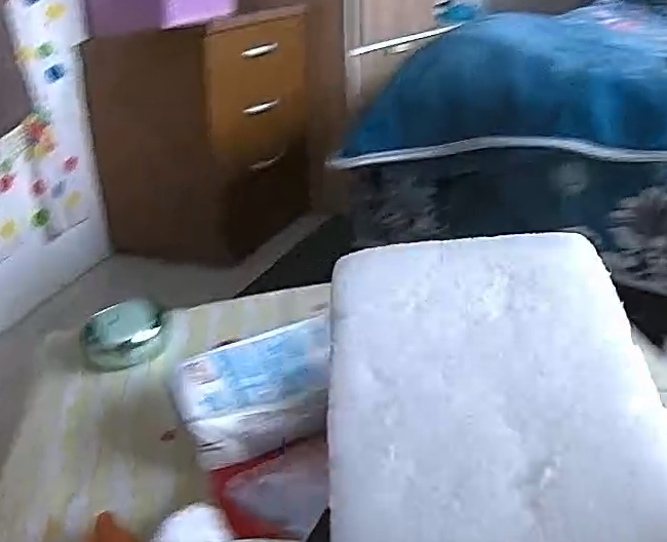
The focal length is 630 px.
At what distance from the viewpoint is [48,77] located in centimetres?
142.3

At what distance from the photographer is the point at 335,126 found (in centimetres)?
166.1

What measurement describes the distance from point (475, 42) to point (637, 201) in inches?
8.77

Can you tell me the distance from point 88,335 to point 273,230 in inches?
48.01

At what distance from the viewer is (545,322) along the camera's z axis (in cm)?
12.6

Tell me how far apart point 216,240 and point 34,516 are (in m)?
1.228

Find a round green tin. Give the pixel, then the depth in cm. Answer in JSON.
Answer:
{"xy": [122, 326], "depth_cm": 44.4}

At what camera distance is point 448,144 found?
1.865ft

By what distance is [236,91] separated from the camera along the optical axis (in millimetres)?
1426

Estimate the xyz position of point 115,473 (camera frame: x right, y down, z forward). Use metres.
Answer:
(-0.132, 0.109, 0.340)

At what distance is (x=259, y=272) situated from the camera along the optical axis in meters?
1.495

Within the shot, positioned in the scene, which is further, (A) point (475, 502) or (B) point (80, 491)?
(B) point (80, 491)

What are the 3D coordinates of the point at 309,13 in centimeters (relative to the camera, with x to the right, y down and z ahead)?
(-9.6, -66.3, 155.9)

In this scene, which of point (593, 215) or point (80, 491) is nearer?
point (80, 491)

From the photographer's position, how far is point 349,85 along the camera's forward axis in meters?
1.610

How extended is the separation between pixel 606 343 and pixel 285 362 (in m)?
0.256

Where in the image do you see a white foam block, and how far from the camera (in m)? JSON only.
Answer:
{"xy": [500, 453], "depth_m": 0.105}

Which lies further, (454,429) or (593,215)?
(593,215)

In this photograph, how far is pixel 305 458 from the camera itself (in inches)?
11.89
